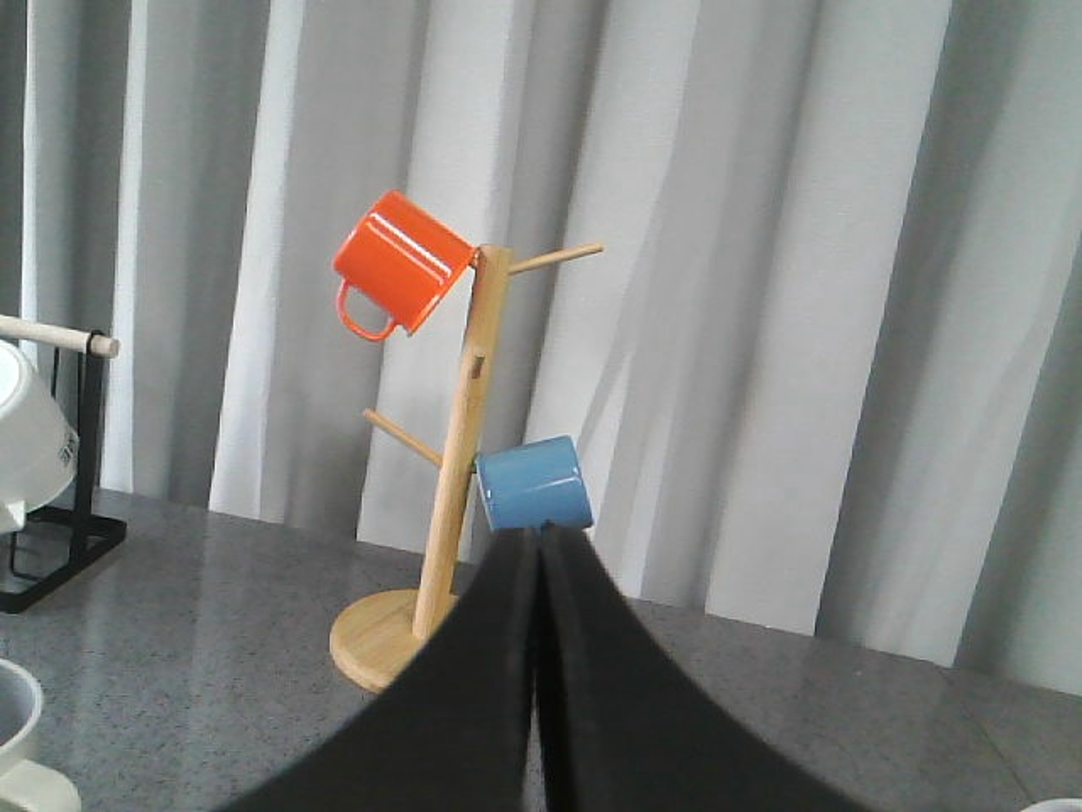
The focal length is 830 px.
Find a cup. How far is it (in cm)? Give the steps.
Position in the image: (399, 257)
Edge pixels: (347, 240), (435, 305)
Apparent size = √((435 - 347)² + (305 - 240)²) = 109 px
True size ≈ 6.8 cm
Depth = focal length · true size / apparent size = 830 · 6.8 / 109 = 51.8 cm
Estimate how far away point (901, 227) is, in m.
0.660
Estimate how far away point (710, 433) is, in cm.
72.1
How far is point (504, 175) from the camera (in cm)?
65.6
